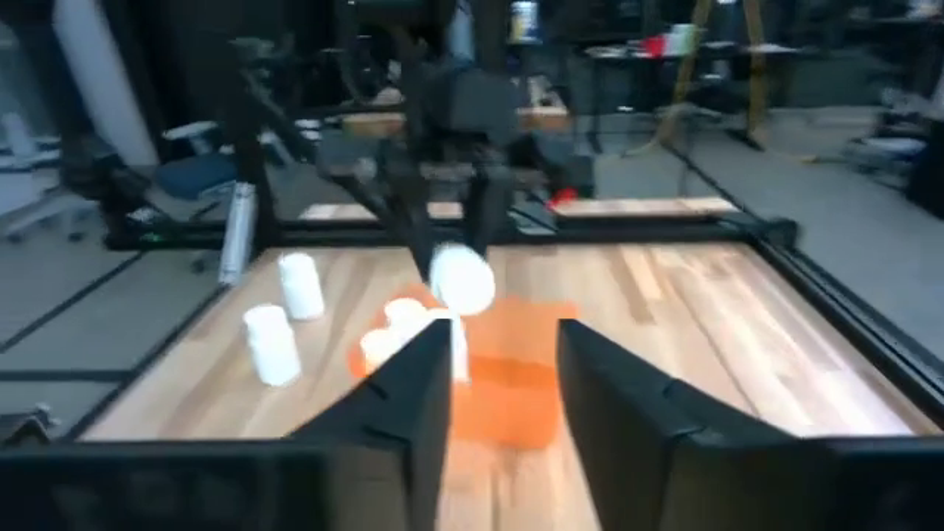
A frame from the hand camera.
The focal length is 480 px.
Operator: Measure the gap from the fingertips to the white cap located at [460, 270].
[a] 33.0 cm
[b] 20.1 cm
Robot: b
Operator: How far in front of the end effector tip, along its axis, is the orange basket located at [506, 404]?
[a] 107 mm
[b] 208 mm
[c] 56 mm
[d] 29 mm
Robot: b
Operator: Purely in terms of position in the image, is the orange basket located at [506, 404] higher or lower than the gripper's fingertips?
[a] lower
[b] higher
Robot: a
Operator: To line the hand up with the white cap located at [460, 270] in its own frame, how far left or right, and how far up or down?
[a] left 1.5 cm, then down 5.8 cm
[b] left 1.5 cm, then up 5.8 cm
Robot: a
